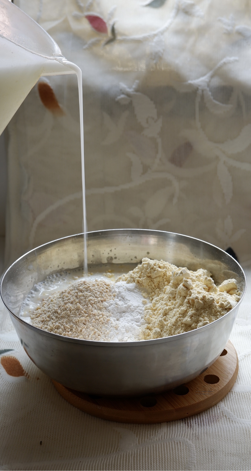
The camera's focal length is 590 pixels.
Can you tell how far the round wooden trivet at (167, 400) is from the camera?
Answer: About 56.7 centimetres.
